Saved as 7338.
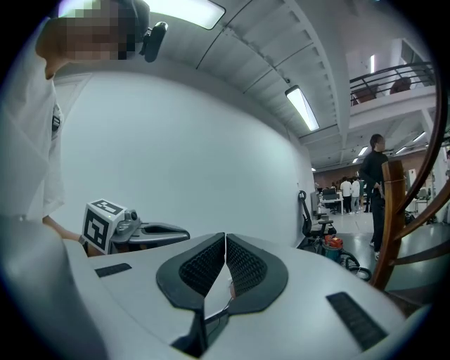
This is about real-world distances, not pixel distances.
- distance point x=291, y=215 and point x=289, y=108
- My estimate is 189.0 cm.
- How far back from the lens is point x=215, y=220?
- 75.2 cm, roughly.
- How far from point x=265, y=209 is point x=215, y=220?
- I'd say 63.5 cm.
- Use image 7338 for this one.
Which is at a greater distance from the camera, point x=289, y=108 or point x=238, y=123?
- It would be point x=289, y=108.
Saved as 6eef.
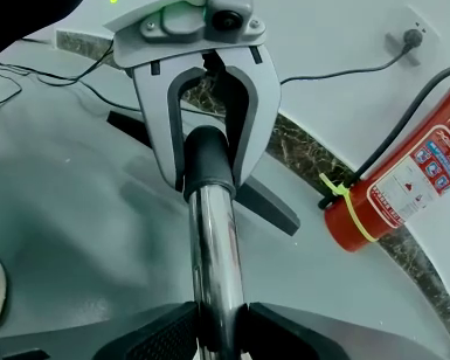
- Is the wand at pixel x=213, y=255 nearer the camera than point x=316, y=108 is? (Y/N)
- Y.
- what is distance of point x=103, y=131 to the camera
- Somewhere near 30.9 cm.
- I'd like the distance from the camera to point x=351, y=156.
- Maybe 38.5 cm.
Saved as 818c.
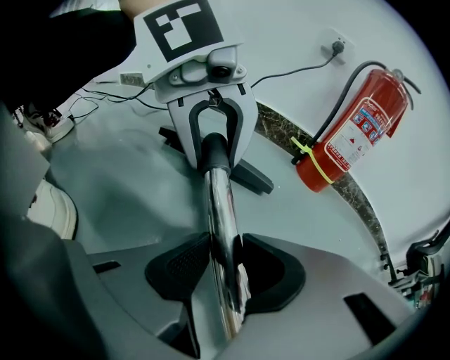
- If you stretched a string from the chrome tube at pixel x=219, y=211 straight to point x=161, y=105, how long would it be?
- About 47.3 cm.
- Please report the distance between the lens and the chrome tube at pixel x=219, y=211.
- Its depth is about 10.6 cm.
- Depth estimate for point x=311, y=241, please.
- Point x=311, y=241 sits about 19.6 cm away.
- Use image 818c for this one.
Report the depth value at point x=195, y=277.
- 6.7 cm.
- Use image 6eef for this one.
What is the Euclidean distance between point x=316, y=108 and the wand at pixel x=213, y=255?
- ~41.3 cm
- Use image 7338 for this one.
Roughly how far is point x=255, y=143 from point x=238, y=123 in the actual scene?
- That's roughly 30.4 cm.
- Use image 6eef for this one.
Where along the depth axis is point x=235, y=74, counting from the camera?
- The camera is 12.7 cm from point x=235, y=74.
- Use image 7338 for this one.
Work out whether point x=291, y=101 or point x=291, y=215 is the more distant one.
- Point x=291, y=215, I'd say.
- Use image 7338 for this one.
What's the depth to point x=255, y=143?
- 118.2 cm from the camera.
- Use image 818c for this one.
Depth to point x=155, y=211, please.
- It's 14.6 cm away.
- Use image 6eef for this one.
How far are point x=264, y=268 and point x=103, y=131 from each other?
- approx 38.4 cm
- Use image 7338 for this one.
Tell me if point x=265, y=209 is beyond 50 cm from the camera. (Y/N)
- Y.
